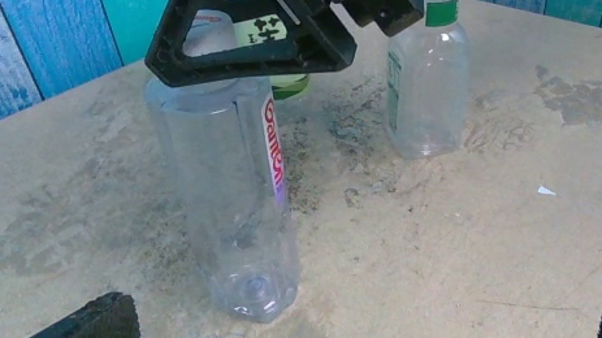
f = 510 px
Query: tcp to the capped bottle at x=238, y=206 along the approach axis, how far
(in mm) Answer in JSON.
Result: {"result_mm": 139}
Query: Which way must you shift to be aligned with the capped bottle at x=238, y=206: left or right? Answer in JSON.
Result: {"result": "left"}
